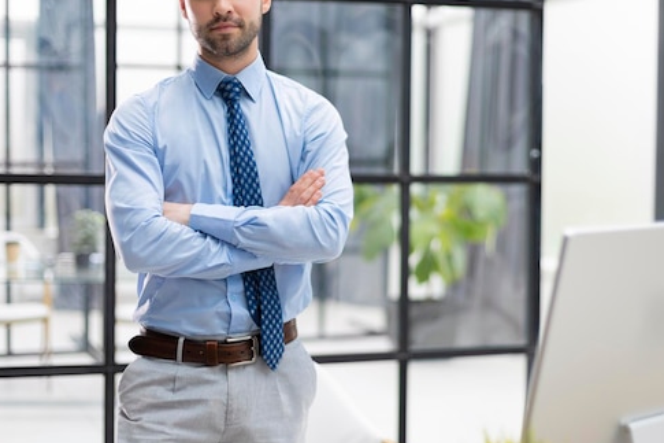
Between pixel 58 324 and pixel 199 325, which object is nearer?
pixel 199 325

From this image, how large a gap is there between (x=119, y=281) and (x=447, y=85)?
110cm

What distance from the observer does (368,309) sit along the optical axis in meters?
3.24

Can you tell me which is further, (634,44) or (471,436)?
(634,44)

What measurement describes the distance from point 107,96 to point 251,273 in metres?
0.78

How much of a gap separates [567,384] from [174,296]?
1.18m

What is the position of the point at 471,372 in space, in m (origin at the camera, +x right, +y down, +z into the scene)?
(0.42, 0.45, 3.35)

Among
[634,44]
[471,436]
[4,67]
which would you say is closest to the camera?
[4,67]

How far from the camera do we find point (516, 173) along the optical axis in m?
3.34

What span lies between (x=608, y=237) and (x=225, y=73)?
1349 millimetres

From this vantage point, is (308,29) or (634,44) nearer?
(308,29)

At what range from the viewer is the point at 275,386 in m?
2.44

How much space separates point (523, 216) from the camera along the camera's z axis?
335 cm

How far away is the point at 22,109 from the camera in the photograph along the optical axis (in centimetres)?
294

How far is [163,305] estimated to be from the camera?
8.04 feet

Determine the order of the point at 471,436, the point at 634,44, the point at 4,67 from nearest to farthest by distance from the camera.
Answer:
1. the point at 4,67
2. the point at 471,436
3. the point at 634,44

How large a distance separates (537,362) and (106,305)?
1842 millimetres

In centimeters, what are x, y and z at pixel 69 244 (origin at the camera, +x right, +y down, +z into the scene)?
(-72, 6, 306)

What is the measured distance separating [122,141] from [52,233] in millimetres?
721

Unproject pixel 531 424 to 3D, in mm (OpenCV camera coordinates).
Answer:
(256, 260, 1444)

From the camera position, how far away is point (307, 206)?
8.06 feet

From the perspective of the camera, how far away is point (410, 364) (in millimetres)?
3288

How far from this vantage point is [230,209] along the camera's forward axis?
7.90ft
